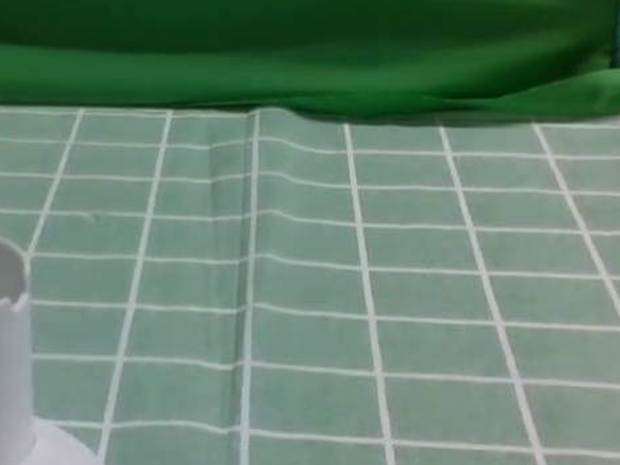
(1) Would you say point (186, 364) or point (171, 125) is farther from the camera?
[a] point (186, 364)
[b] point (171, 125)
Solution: b
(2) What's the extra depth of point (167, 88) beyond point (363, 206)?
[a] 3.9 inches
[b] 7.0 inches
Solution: a
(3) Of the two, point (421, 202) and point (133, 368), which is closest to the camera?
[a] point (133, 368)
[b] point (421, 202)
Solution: a
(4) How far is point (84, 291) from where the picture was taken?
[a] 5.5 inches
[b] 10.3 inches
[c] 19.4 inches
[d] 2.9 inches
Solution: c
